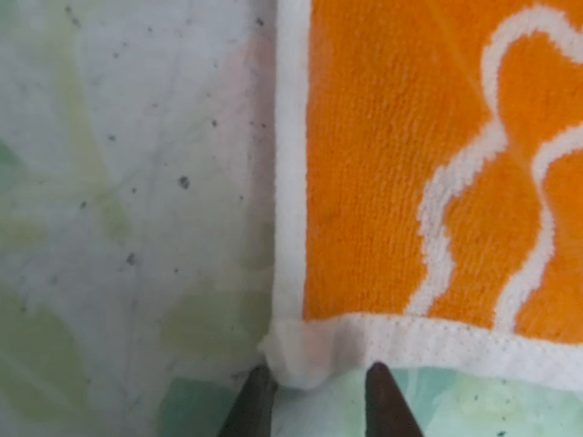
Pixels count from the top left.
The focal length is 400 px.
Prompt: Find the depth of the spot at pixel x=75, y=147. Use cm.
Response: about 8.0 cm

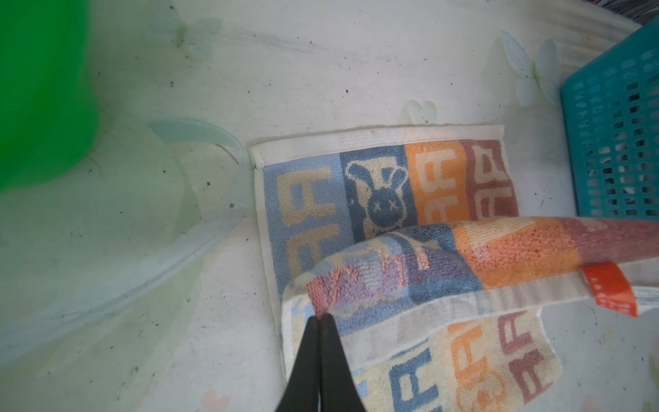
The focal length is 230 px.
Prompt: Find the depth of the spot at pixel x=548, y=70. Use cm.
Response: about 28.5 cm

